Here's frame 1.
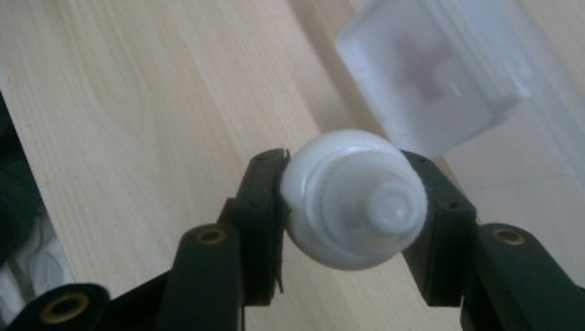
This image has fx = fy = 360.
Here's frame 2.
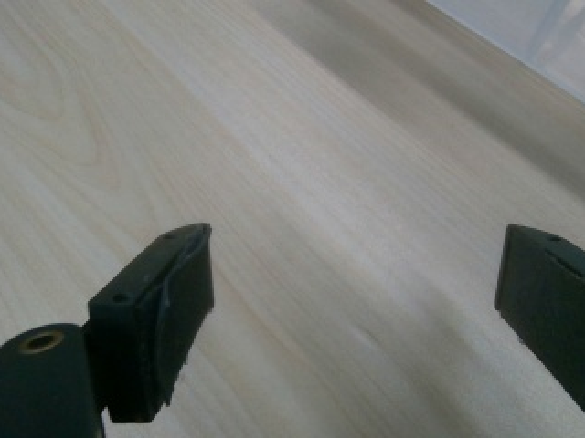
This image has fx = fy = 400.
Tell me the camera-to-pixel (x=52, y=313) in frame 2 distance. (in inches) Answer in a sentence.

From the lens, pixel (x=52, y=313) in frame 2 is about 5.3 in away.

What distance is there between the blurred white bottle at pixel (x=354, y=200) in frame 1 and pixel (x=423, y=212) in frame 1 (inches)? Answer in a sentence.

Between the blurred white bottle at pixel (x=354, y=200) in frame 1 and pixel (x=423, y=212) in frame 1, the distance is 0.5 in.

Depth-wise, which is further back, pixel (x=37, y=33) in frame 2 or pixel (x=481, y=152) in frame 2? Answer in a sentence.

Checking pixel (x=37, y=33) in frame 2 against pixel (x=481, y=152) in frame 2, the farther from the camera turns out to be pixel (x=37, y=33) in frame 2.

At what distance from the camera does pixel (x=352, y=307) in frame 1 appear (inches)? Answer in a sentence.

Pixel (x=352, y=307) in frame 1 has a depth from the camera of 7.6 in.

